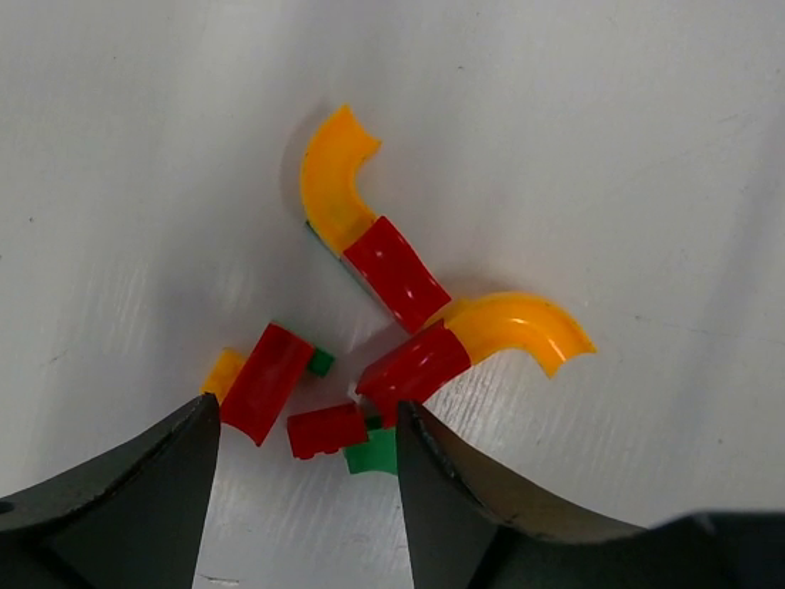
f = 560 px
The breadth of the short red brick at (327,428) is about 0.014m.
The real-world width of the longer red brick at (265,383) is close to 0.016m.
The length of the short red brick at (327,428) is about 0.024m.
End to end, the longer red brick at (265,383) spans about 0.032m.
